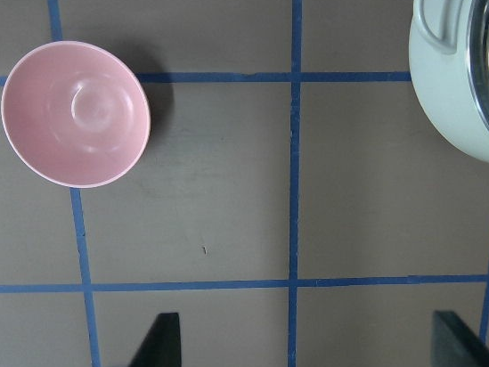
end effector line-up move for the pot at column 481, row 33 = Right: 14.2 cm and up: 14.5 cm.
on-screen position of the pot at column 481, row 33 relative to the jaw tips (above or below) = Above.
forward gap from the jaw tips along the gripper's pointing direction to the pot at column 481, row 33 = 15.7 cm.
